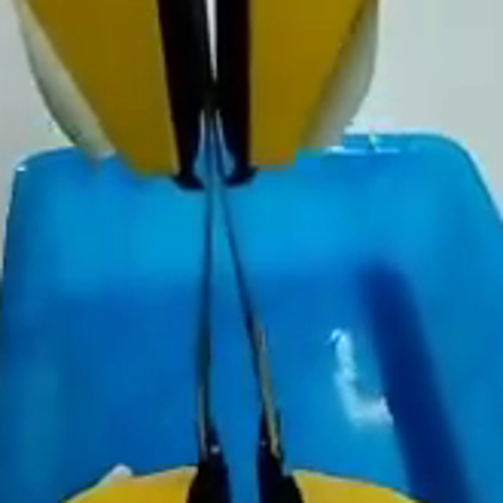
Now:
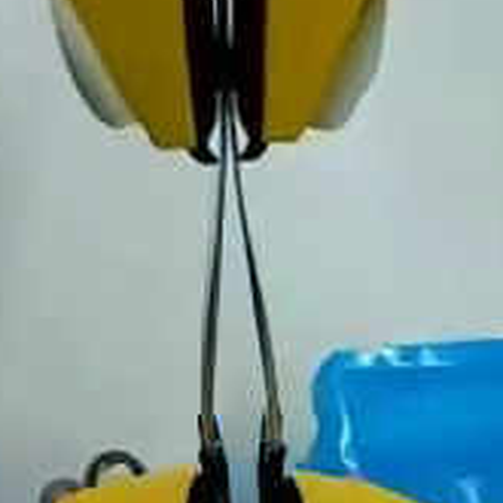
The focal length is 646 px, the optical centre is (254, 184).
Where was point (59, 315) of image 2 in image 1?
out of view
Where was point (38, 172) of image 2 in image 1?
out of view
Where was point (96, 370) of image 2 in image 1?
out of view
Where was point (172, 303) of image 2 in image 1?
out of view
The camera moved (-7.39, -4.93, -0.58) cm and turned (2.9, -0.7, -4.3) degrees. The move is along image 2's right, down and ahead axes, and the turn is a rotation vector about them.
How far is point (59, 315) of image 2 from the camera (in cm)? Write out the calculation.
Same point in image 1: out of view, so can't triangulate
Estimated depth ~ 22.7 cm
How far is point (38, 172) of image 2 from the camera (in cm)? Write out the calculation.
Same point in image 1: out of view, so can't triangulate
Estimated depth ~ 28.0 cm
